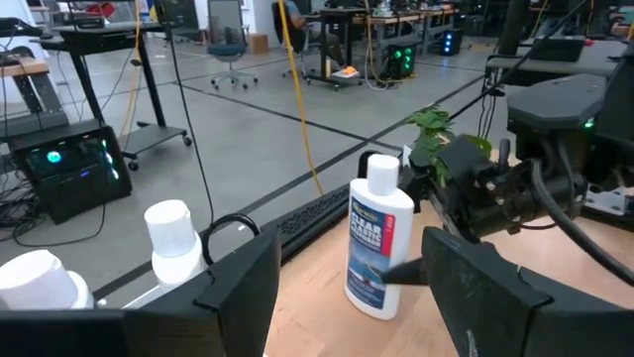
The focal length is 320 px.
If you stood behind the camera looking the way it points, which hand would be on the side of the plant located at x=430, y=118: right or left?
1) right
2) left
-> 1
In the image, which direction should the white cap located at x=168, y=216 be nudged to increase its distance from the white bottle located at x=381, y=204, right or left?
1) left
2) right
-> 1
When shrinking the frame from the right edge only, which survives the crop longest, the white bottle located at x=381, y=204 or the white cap located at x=168, y=216?
1) the white bottle
2) the white cap
-> 2
Using a camera frame where z increases straight out from the lens, is the z value of the plant located at x=430, y=118 smaller than that of the white bottle located at x=381, y=204?
1) yes
2) no
-> 2
